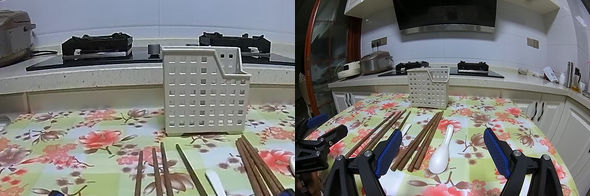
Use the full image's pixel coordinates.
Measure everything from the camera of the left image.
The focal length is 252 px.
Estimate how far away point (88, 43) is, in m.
0.72
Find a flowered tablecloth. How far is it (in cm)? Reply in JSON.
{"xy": [51, 180], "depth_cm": 29.8}
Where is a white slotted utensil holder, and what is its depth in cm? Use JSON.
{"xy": [204, 94], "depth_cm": 41.2}
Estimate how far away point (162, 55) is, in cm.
38.4
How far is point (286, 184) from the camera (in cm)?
29.3
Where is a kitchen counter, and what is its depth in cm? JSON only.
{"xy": [92, 76], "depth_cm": 53.0}
